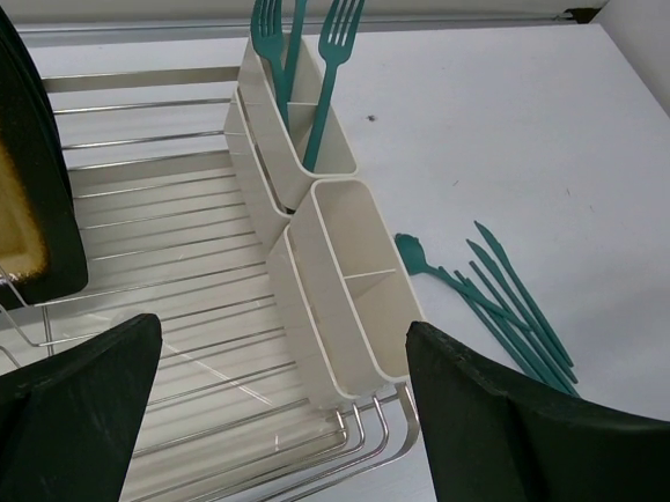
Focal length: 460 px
1. If a cord tied at the lens exactly reached the teal spoon @ (409, 244), would it be too short for the fork @ (344, 15)? Answer in JSON.
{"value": "no"}
2. Is the rack @ (234, 445) most distant from the left or right edge of the photo? Answer in JSON.
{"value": "right"}
